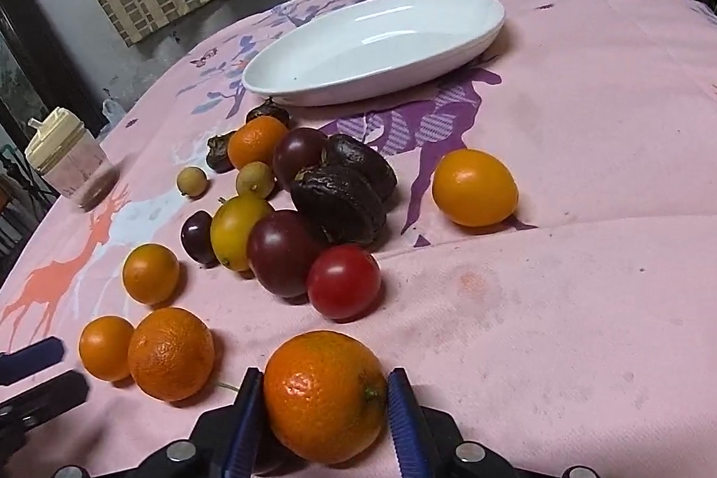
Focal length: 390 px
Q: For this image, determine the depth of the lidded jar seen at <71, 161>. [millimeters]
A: approximately 358 millimeters
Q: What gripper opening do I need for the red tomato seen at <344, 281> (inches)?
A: approximately 1.2 inches
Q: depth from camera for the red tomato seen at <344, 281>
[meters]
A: approximately 0.149 meters
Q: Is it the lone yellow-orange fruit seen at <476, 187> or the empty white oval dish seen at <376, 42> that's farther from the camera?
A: the empty white oval dish
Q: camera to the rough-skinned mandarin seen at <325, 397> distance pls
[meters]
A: approximately 0.105 meters
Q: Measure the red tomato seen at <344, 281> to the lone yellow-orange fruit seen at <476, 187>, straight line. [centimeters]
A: approximately 6.8 centimeters
